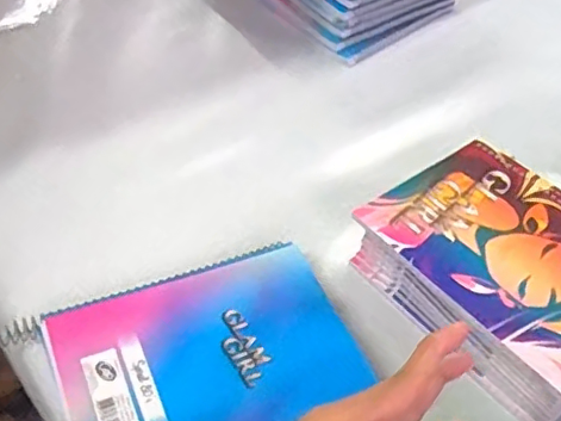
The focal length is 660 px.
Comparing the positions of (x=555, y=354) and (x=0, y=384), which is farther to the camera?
(x=0, y=384)

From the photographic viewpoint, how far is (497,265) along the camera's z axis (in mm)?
470

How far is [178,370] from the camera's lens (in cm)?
44.5

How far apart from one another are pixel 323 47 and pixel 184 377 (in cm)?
46.4

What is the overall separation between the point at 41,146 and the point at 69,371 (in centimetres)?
24.9

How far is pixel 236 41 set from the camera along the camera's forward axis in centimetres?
81.8

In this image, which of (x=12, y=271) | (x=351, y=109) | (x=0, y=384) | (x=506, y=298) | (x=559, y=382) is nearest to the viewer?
(x=559, y=382)

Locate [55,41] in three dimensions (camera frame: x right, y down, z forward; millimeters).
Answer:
(-257, -193, 778)

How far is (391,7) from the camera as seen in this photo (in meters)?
0.784

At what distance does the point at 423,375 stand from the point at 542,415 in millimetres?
192

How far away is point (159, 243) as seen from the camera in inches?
23.31

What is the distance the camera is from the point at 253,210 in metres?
0.618

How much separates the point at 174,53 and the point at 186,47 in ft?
0.057

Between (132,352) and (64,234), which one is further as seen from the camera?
(64,234)

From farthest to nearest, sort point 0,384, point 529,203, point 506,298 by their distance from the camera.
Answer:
point 0,384 > point 529,203 > point 506,298

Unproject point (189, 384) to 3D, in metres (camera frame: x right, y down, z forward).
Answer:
(-0.060, 0.116, 0.439)

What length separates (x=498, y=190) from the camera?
1.717 ft

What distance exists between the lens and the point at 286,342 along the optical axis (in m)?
0.476

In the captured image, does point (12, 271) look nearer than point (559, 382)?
No

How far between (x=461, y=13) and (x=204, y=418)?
25.19 inches

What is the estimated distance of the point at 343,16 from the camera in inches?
29.26

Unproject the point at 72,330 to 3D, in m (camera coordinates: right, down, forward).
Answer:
(-0.149, 0.086, 0.477)

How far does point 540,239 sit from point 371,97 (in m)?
0.290
